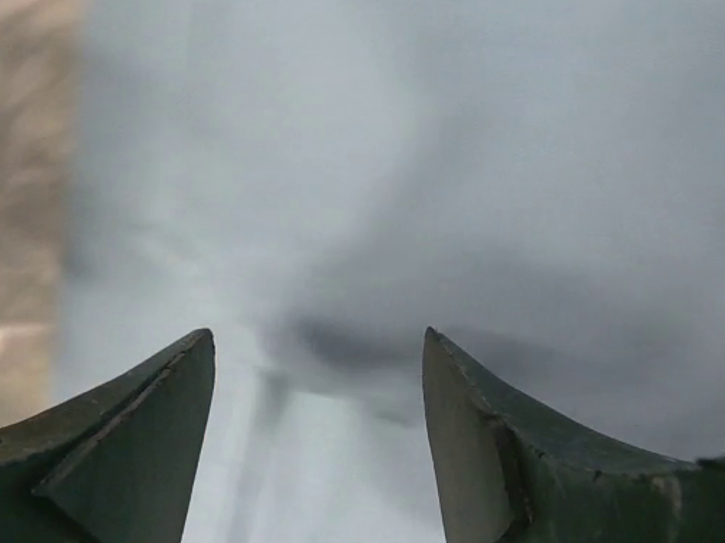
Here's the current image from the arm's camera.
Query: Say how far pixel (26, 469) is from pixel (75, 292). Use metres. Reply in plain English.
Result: Measured in 3D, the distance from pixel (26, 469) to pixel (75, 292) is 0.202 metres.
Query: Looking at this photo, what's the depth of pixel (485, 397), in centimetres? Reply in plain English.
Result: The camera sees pixel (485, 397) at a depth of 9.8 centimetres.
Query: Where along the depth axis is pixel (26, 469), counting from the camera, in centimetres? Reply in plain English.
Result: The distance between the lens and pixel (26, 469) is 6.0 centimetres.
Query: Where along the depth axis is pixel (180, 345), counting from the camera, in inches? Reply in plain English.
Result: Relative to the camera, pixel (180, 345) sits at a depth of 5.1 inches.
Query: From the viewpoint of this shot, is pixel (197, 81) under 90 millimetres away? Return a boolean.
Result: False
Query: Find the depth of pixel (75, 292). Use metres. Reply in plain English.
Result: From where the picture was taken, pixel (75, 292) is about 0.241 metres away.
